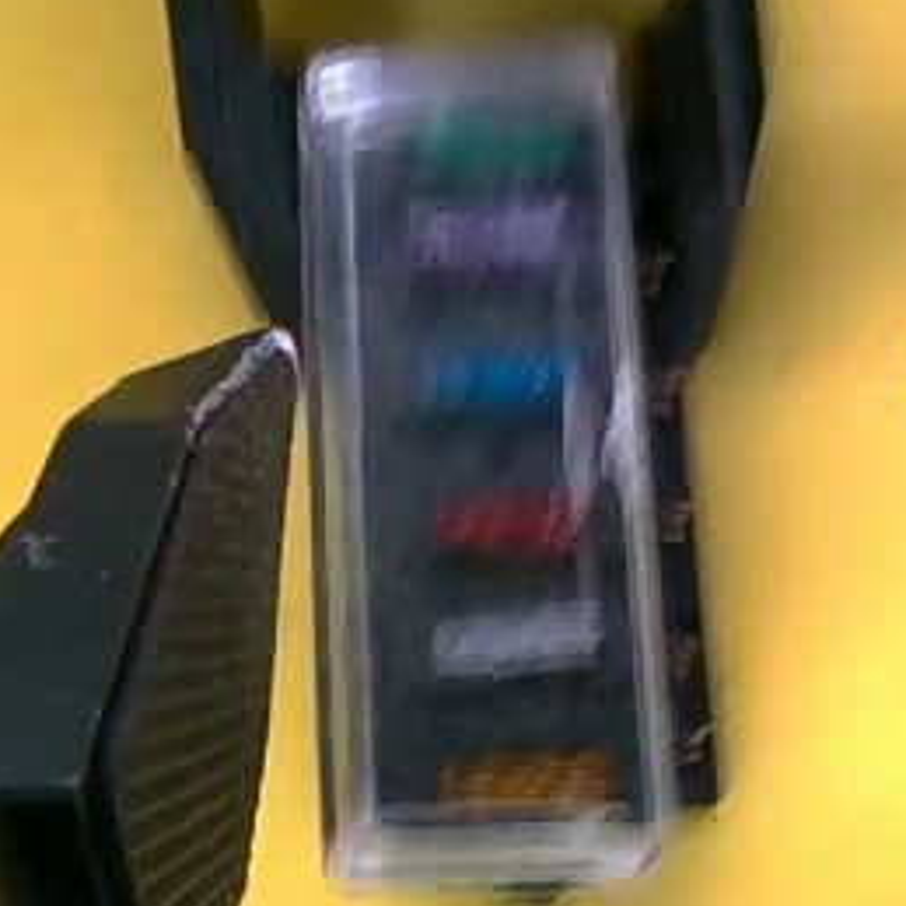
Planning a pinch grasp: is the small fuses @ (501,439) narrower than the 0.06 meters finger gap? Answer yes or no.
Yes
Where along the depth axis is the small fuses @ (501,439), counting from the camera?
Roughly 15.5 centimeters
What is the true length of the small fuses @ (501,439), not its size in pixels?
Roughly 9.6 centimeters
